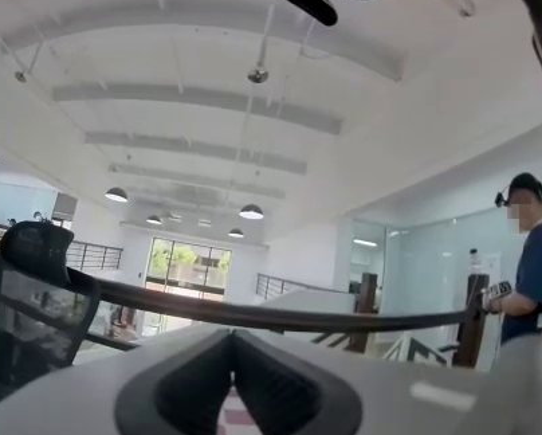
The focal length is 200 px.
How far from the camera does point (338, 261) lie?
358.2 centimetres

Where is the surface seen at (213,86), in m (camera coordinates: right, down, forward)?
(-0.797, -2.044, 2.761)

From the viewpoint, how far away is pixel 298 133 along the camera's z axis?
3693 millimetres

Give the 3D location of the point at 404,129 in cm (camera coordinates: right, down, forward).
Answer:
(166.0, -106.6, 227.1)

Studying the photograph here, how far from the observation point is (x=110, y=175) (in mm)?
4340

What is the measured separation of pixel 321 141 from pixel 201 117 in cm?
226.3

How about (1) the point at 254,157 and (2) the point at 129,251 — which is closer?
(1) the point at 254,157

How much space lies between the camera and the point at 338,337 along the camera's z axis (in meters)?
2.328

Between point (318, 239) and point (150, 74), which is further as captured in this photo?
point (318, 239)

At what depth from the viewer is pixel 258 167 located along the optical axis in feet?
14.965

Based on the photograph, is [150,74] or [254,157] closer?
[150,74]

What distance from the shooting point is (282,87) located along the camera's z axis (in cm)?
279.3

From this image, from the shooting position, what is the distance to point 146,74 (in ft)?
7.703

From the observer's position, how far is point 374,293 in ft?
7.845

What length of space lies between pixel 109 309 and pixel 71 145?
5.017 m

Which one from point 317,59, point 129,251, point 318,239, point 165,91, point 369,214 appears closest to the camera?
point 317,59

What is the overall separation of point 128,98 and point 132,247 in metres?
4.314

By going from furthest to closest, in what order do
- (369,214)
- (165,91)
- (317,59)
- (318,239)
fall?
(318,239)
(369,214)
(165,91)
(317,59)

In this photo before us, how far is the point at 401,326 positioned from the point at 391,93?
116.20 inches

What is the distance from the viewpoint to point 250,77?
173.7cm

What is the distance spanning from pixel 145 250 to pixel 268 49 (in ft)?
18.812

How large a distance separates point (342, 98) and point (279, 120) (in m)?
1.051

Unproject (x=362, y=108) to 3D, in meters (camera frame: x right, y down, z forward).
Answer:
(1.498, -1.713, 3.000)
